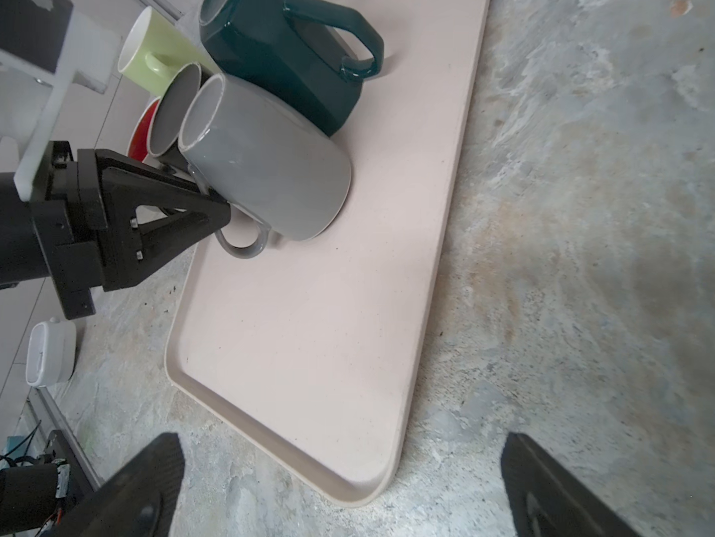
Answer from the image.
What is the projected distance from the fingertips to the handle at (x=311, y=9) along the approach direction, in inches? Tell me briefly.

Roughly 8 inches ahead of the tips.

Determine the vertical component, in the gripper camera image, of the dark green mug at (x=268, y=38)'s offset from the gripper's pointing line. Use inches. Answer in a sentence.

You need 4 inches up.

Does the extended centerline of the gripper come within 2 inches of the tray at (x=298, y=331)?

No.

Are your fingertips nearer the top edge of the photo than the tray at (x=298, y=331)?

No.

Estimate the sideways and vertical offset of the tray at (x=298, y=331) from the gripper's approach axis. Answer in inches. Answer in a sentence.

Move 1 inch left and 3 inches down.

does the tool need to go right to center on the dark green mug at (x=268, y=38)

No.

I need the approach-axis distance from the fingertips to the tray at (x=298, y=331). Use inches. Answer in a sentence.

The tray at (x=298, y=331) is 6 inches ahead.

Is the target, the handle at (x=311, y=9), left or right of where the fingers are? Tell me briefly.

Left.

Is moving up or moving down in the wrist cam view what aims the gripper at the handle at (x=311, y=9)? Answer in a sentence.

Move up in the image.

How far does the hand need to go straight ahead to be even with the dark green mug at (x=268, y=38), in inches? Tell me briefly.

The dark green mug at (x=268, y=38): 8 inches.

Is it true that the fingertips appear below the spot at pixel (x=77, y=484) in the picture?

No.

